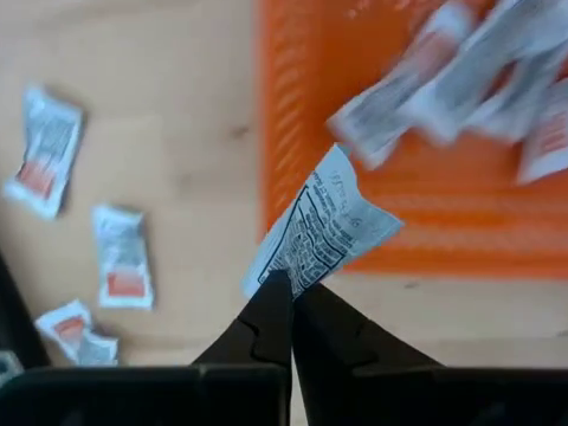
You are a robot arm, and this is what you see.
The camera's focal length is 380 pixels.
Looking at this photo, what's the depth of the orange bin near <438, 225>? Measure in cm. Approximately 18.0 cm.
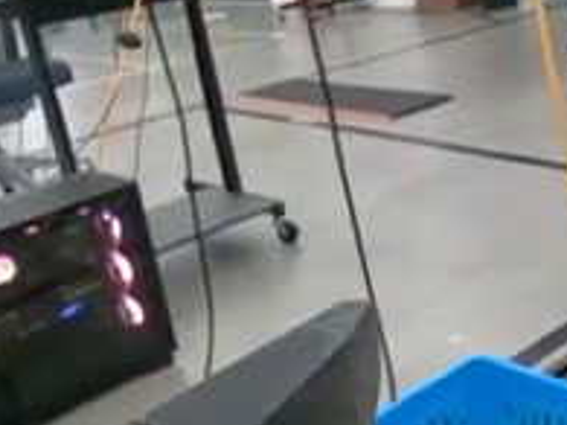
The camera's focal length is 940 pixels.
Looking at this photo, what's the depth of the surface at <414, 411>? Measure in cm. Approximately 35.8 cm.
